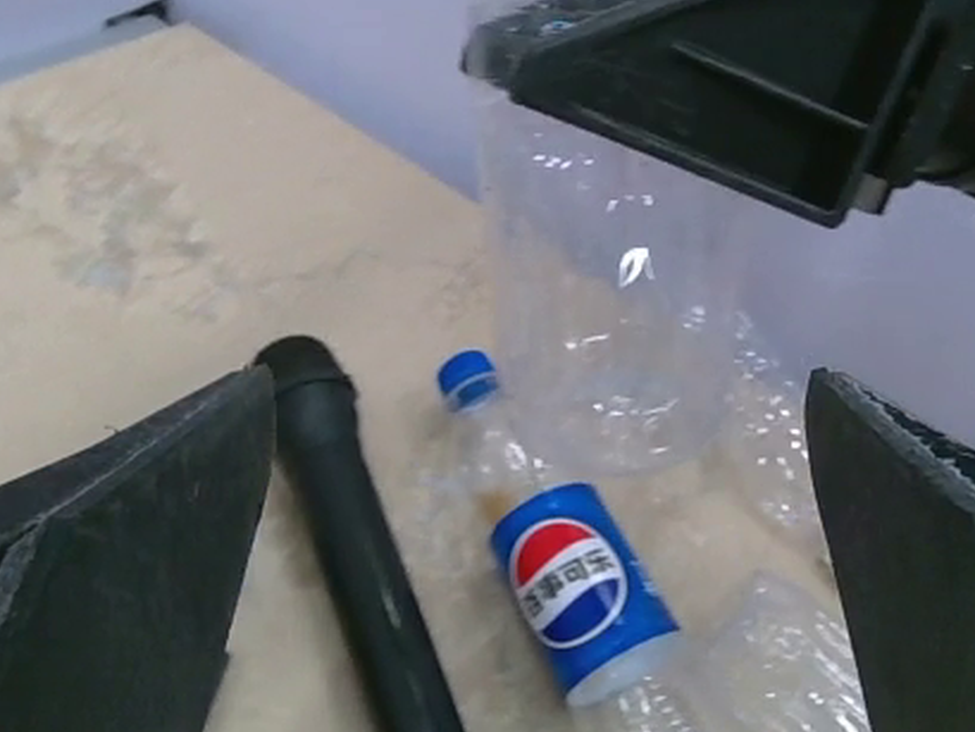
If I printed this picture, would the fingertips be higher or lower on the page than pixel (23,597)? Higher
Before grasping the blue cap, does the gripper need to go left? Yep
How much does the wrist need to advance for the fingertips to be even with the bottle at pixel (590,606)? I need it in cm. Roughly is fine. 6
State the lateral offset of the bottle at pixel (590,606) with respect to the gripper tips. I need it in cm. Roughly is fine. right 1
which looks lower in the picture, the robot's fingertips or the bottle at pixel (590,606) The bottle at pixel (590,606)
